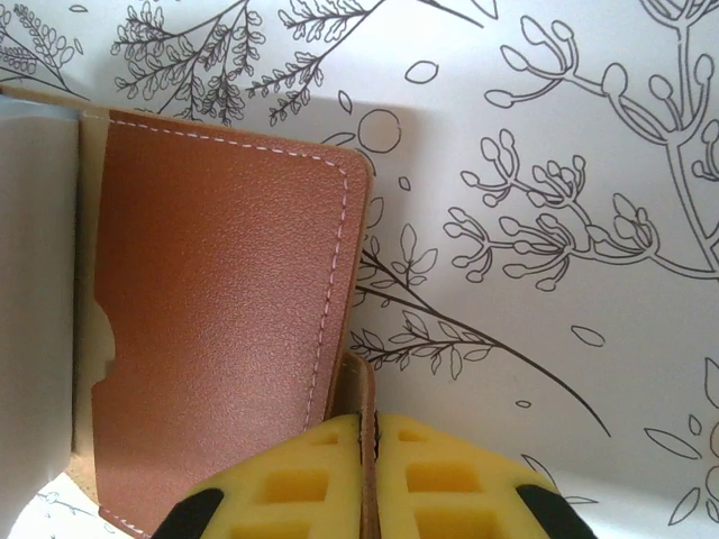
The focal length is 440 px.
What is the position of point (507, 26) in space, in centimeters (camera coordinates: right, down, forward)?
(2.7, -4.5, 8.0)

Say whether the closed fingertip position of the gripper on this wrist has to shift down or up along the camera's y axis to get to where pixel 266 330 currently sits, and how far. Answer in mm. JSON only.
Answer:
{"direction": "up", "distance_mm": 22}

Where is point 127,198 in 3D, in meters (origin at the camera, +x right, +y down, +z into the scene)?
(-0.053, -0.016, 0.099)

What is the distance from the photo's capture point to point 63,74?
0.10 meters

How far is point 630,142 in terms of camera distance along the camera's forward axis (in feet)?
0.26

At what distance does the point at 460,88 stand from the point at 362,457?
70 millimetres

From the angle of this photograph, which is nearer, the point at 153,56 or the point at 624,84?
the point at 624,84

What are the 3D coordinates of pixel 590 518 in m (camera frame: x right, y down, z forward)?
(0.050, 0.054, 0.094)

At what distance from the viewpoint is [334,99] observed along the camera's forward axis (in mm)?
91

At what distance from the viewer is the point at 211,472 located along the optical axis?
106 millimetres

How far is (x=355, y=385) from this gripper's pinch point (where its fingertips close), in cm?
1.1

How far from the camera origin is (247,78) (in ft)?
0.31

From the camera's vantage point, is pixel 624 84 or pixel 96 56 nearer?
pixel 624 84

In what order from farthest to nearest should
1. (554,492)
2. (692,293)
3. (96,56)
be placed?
(96,56) → (692,293) → (554,492)

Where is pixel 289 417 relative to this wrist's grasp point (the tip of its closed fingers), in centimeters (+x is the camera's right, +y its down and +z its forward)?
(-1.7, -0.3, 0.3)

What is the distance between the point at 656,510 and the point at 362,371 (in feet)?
0.22

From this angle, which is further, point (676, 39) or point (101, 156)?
point (101, 156)

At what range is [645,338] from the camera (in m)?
0.09

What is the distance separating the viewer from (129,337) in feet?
0.35

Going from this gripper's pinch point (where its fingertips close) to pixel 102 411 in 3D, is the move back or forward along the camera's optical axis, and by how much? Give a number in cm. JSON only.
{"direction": "forward", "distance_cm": 2.0}

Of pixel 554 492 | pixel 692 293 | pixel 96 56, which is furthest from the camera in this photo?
pixel 96 56

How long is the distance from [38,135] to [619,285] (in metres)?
0.12

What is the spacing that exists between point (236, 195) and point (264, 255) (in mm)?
14

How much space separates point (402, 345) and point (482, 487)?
0.04 meters

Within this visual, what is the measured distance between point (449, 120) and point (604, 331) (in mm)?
52

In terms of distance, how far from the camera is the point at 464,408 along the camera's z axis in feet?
0.32

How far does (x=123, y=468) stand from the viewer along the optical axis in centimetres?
11.5
